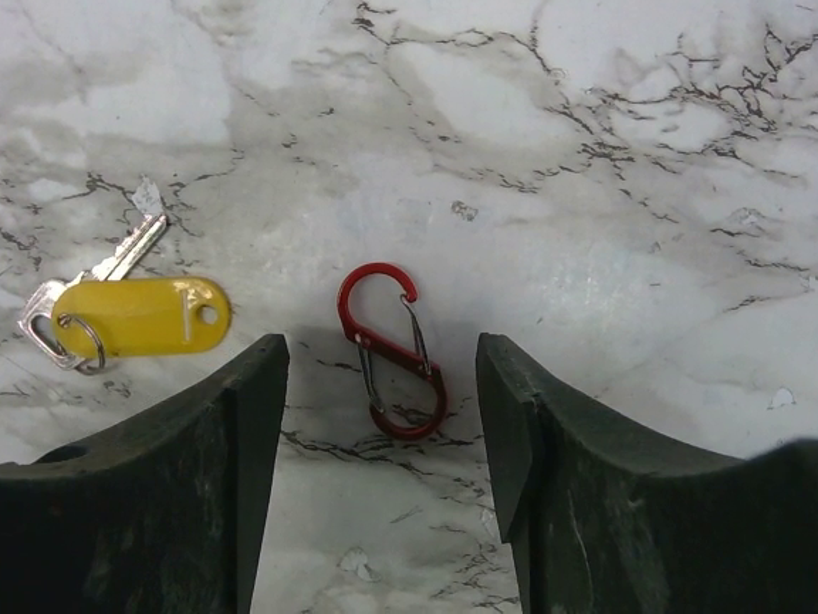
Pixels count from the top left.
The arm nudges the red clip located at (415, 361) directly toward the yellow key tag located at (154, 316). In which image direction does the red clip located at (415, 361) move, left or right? left
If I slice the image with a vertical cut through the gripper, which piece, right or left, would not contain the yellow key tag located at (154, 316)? right
